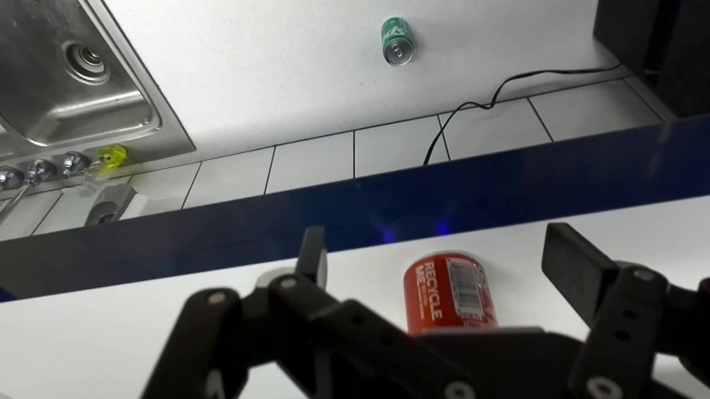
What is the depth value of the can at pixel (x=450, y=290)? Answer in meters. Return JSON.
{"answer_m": 0.246}
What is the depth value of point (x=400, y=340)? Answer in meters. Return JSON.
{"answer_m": 0.083}
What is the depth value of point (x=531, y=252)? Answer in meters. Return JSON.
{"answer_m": 0.271}
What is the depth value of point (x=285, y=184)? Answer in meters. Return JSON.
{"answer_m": 0.905}
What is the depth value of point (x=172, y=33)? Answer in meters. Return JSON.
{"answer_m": 0.819}
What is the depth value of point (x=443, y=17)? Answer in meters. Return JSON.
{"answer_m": 0.803}
